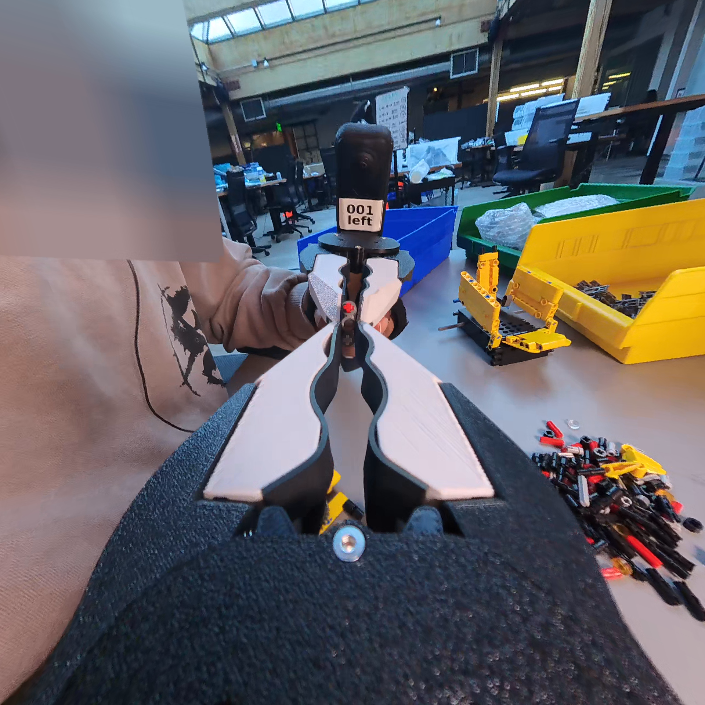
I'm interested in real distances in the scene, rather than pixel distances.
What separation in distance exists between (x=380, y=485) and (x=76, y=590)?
203 millimetres

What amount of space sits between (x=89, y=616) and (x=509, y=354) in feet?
1.14

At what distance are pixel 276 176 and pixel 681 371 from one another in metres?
5.08

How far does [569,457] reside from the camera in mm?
222

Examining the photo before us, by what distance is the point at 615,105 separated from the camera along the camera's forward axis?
4.96m

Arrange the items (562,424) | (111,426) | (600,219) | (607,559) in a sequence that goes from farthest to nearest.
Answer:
(600,219) → (562,424) → (111,426) → (607,559)

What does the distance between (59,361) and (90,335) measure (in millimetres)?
30

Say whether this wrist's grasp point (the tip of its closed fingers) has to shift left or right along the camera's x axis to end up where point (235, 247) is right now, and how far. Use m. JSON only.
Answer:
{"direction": "left", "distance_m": 0.164}

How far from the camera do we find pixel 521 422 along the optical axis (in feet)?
0.85

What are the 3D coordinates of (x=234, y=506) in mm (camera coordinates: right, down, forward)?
(-24, 32, 61)

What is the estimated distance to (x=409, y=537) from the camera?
5.3cm

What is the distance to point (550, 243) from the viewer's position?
0.42m

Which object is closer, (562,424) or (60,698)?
(60,698)

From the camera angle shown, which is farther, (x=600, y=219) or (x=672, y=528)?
(x=600, y=219)

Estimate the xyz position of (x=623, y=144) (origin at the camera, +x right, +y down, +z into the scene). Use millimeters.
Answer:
(4394, -3370, 4792)

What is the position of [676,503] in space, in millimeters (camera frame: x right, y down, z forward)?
(202, 94, 184)

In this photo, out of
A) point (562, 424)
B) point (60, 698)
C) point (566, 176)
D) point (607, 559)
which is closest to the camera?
point (60, 698)

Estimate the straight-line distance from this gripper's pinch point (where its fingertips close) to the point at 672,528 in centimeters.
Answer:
22.0

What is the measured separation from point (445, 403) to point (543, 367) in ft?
0.95

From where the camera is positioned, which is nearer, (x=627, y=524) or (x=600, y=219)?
(x=627, y=524)

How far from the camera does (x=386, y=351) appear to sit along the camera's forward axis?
0.360ft

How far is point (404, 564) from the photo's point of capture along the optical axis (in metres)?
0.05

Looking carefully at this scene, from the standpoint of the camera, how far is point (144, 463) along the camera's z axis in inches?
8.71

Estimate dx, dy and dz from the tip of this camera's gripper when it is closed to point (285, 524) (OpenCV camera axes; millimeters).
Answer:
(-13, 48, -95)

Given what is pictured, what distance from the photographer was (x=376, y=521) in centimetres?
20.1

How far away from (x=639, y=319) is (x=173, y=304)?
0.44 metres

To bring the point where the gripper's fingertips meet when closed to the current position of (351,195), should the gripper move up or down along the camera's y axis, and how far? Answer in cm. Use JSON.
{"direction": "up", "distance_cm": 12.1}
